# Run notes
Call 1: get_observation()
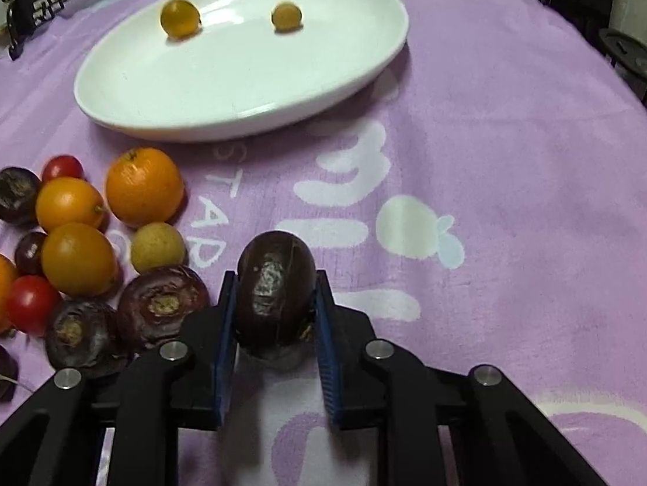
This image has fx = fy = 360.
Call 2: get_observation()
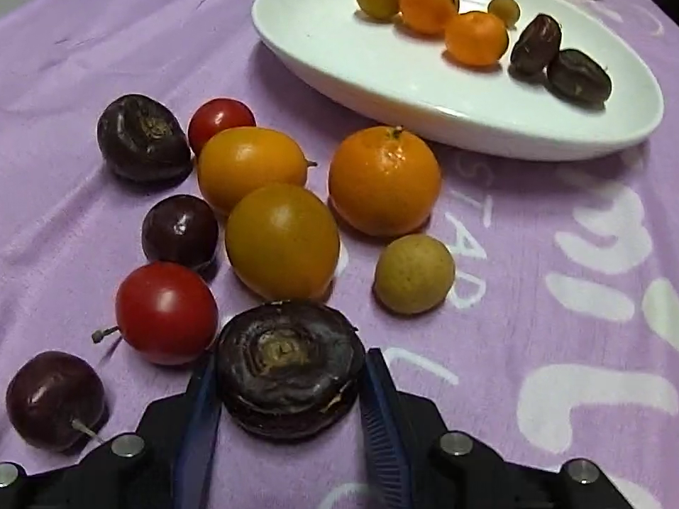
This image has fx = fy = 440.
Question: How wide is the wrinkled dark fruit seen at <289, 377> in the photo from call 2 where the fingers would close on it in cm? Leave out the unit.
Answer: 3.8

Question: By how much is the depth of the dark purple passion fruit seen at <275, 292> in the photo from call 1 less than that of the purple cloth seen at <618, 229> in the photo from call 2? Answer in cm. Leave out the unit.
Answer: 5.3

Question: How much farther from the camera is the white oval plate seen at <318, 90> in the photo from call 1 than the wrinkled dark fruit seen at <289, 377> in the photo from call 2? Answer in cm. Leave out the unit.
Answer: 6.0

